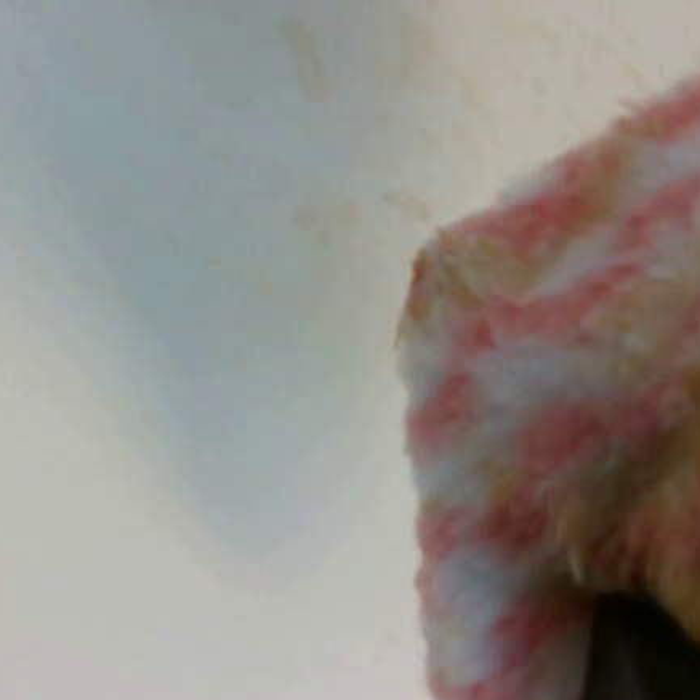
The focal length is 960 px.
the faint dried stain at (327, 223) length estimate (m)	0.012
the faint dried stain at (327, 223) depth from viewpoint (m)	0.196
